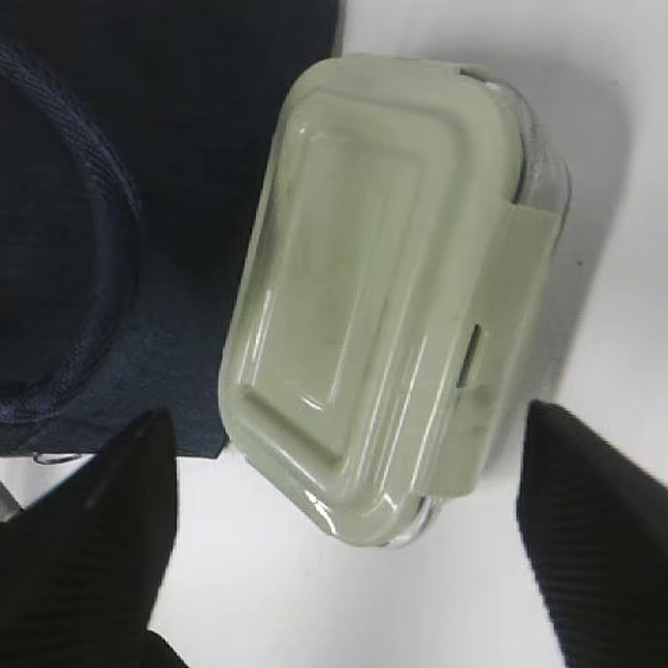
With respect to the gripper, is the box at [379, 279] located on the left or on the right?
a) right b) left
a
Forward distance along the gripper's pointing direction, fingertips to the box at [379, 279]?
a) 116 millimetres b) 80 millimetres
b
